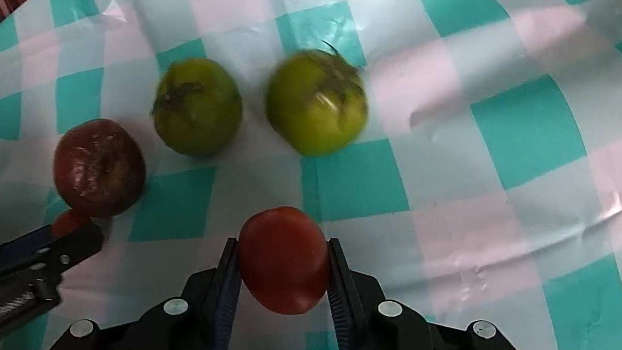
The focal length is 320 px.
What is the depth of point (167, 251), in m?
0.170
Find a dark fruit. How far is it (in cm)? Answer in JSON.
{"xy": [100, 171], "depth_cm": 16.7}
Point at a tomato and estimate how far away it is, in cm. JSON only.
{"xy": [282, 248], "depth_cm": 10.3}
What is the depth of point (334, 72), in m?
0.161
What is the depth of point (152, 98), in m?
0.245
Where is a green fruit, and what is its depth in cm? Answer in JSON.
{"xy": [197, 109], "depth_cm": 18.4}
